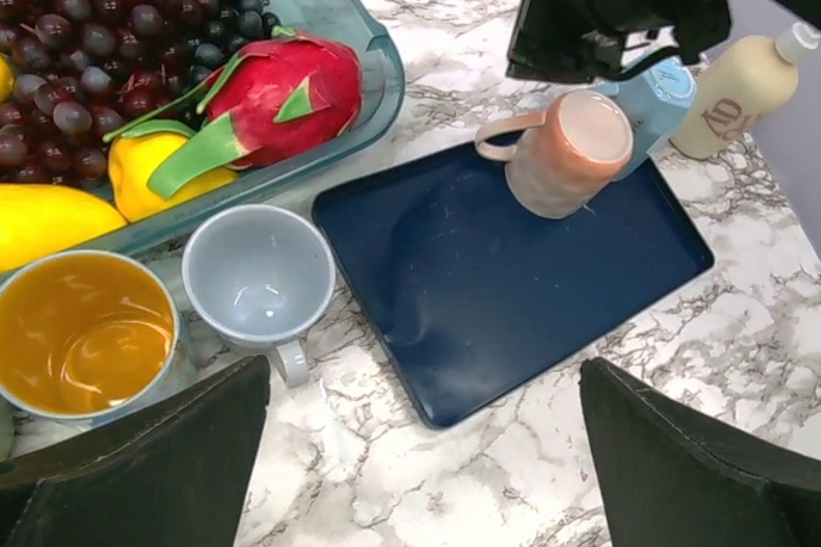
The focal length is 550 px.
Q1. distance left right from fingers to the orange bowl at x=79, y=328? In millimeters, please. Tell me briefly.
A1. Roughly 223 mm to the left.

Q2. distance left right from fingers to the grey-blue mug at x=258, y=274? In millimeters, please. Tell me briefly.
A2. Roughly 123 mm to the left.

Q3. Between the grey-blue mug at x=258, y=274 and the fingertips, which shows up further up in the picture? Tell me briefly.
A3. The grey-blue mug at x=258, y=274 is further up in the picture.

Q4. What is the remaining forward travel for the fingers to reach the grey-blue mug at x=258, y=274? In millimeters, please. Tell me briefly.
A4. 176 mm ahead.

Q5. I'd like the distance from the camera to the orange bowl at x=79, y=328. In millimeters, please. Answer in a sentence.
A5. It's about 339 mm away.

